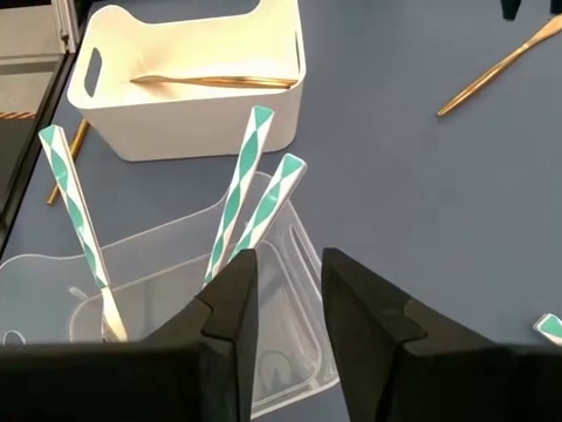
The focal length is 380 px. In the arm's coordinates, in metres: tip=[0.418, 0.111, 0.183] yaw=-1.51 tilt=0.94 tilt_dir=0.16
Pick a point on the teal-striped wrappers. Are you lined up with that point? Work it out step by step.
Teal-striped wrappers: at (241, 186)
Where the gripper would land if it went straight down: (297, 382)
Offset right in the image ≈ -0.027 m
Offset up in the image ≈ 0.100 m
Image right, in the arm's axes = (cos(yaw), sin(yaw)) = (cos(-1.51), sin(-1.51)) = (0.061, -0.998)
Image up, in the arm's axes = (-sin(yaw), cos(yaw)) = (0.998, 0.061)
Move = offset right × image right + offset up × image up = -0.027 × (0.061, -0.998) + 0.100 × (0.998, 0.061) = (0.098, 0.033) m
Target = tip + move = (0.418, 0.111) + (0.098, 0.033) = (0.516, 0.144) m
Distance to move = √(0.098² + 0.033²) = 0.103 m
Lined up (within 0.02 m)? 0.103 ≥ 0.02, so no
